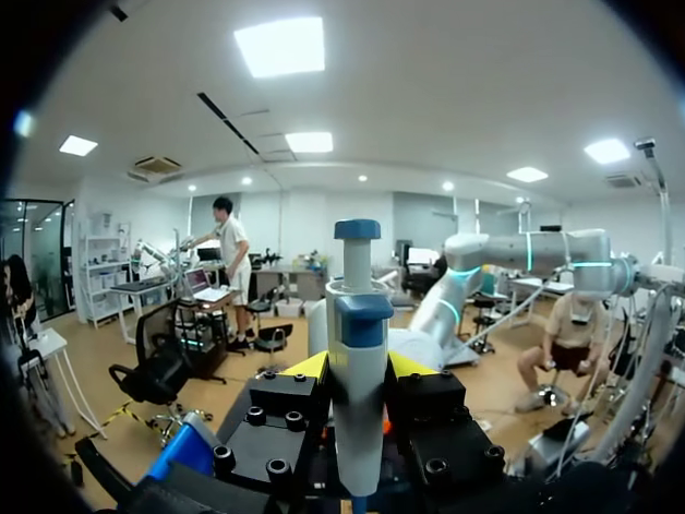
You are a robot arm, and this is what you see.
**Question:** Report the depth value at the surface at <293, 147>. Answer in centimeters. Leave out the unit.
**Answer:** 304.5

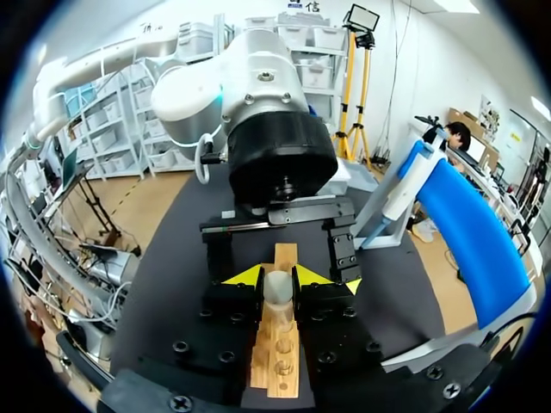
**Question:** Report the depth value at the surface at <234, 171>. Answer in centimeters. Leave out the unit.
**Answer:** 9.2

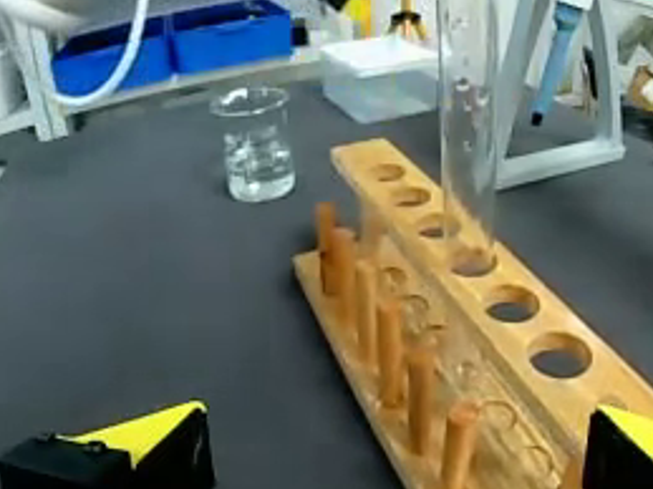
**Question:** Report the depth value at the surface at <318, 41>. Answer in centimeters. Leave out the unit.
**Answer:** 191.4

